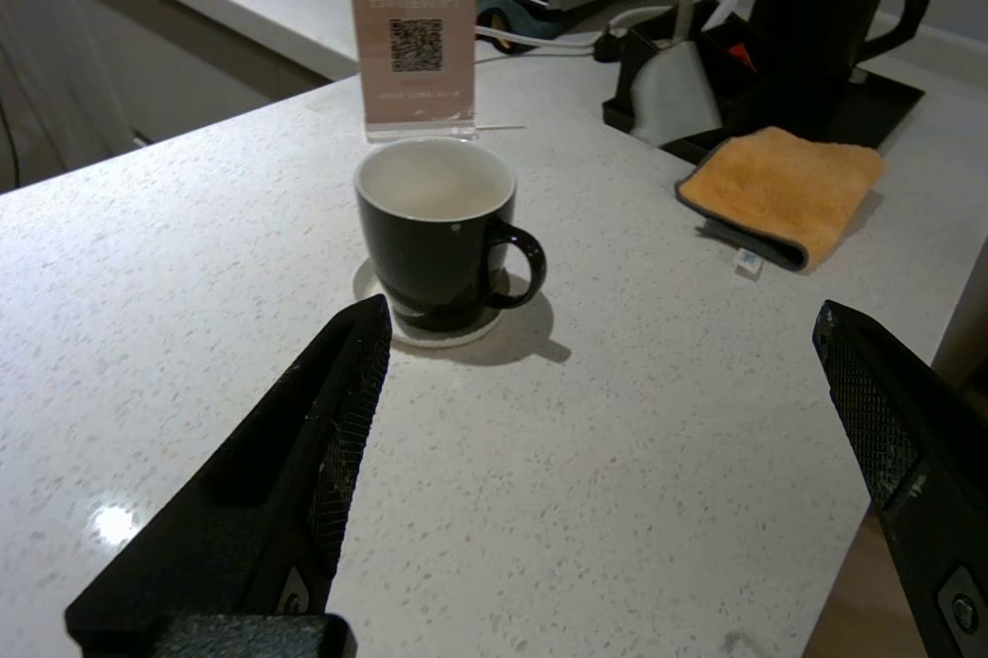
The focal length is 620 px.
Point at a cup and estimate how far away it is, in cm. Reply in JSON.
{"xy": [438, 234], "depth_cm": 33.3}
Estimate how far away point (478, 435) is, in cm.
35.2
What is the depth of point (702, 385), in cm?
39.6
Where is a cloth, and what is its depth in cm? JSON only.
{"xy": [785, 189], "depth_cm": 52.6}
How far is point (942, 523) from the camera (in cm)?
7.9
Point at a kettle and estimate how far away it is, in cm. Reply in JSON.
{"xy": [820, 43], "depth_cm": 65.1}
